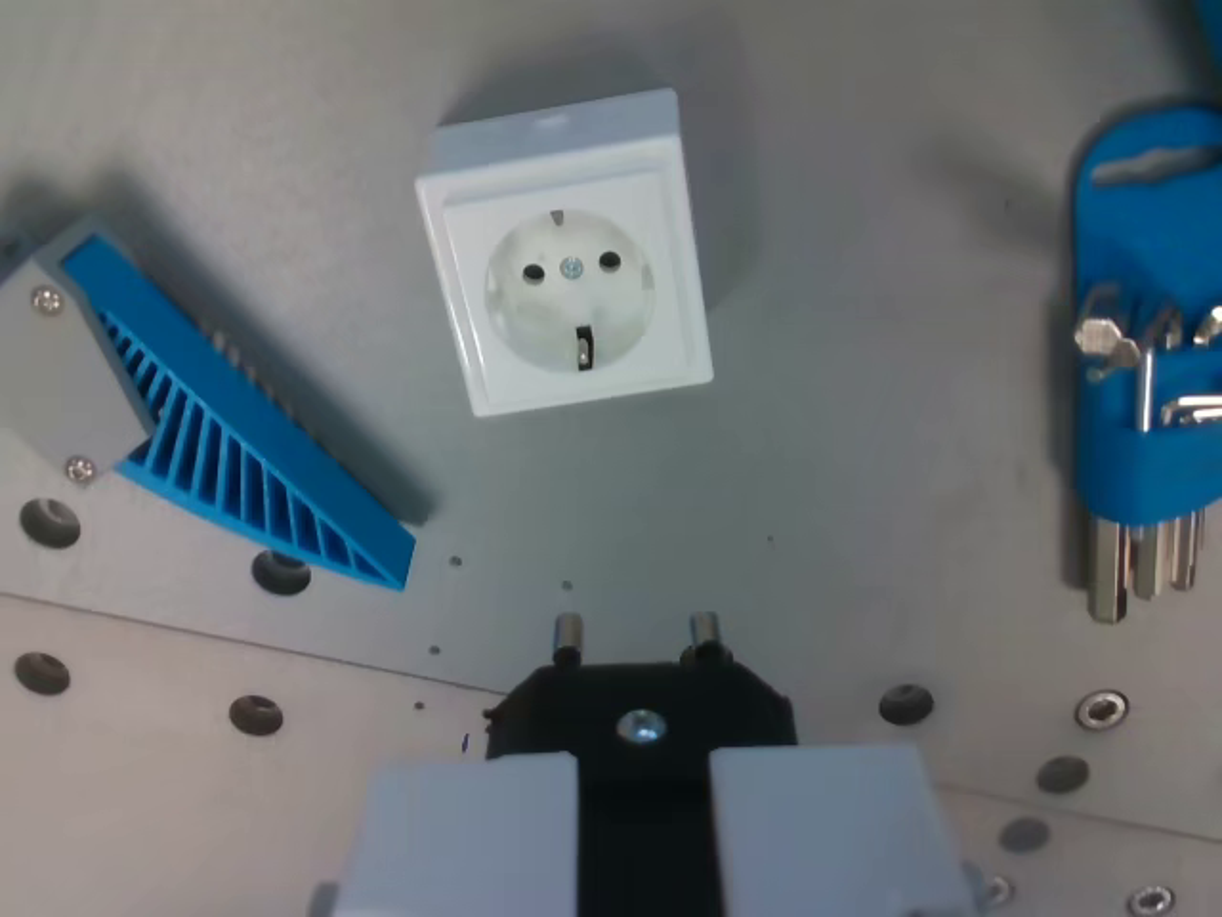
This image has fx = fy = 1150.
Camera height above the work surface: 29.9 cm
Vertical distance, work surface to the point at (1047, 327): 0.0 cm
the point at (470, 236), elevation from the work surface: 5.2 cm
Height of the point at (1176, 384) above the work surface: 1.9 cm
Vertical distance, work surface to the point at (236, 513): 3.1 cm
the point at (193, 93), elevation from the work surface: 0.0 cm
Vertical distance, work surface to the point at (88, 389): 3.9 cm
